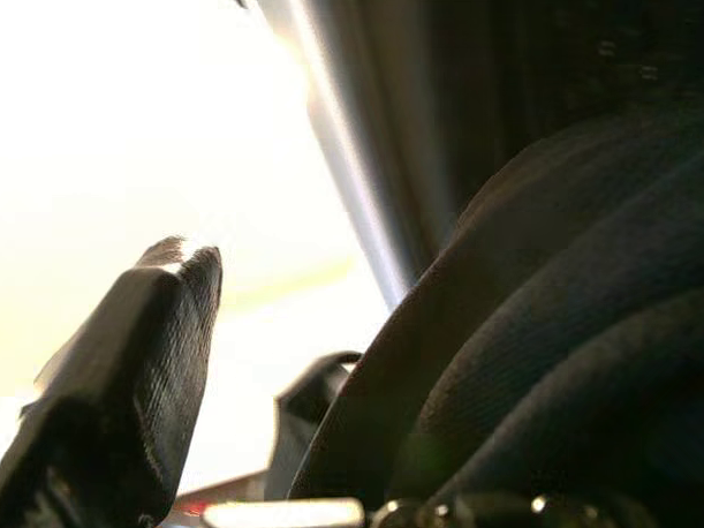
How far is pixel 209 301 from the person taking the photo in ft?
0.27

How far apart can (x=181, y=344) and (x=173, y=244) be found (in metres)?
0.03

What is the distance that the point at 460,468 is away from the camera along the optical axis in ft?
0.23

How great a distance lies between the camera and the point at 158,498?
2.42 inches

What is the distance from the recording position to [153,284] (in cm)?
6.7

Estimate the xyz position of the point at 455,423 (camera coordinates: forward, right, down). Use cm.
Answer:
(7.1, 1.6, 2.4)

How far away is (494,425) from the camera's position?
0.07 meters

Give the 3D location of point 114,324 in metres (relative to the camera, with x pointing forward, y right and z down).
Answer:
(0.061, -0.031, 0.008)

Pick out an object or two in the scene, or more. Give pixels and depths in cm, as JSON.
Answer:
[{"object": "dark cloth", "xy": [553, 312], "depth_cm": 6.7}]

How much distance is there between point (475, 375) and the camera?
0.07m

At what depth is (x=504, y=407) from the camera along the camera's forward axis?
6.7 centimetres

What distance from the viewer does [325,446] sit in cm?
10.0
